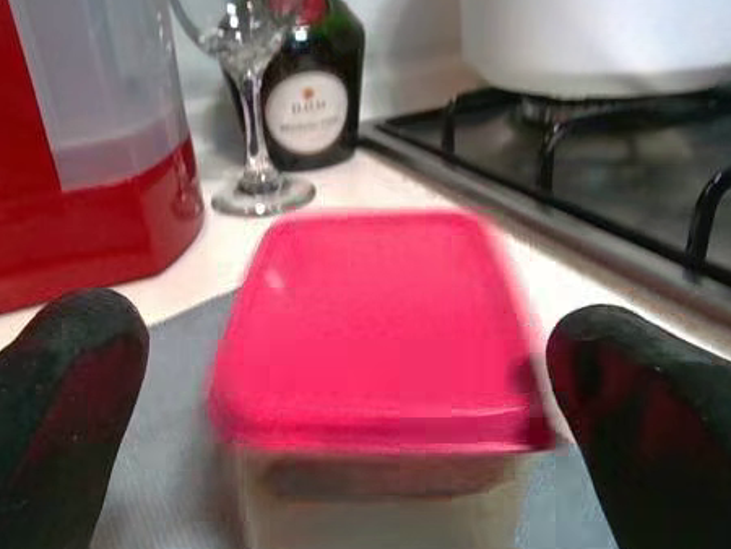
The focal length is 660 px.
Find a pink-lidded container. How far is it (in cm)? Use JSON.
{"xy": [377, 408], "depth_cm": 11.1}
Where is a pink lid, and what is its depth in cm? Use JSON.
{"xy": [377, 335], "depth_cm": 13.2}
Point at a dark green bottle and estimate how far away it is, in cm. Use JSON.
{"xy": [312, 82], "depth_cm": 43.0}
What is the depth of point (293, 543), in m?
0.13
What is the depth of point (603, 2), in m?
0.35
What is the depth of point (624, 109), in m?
0.38
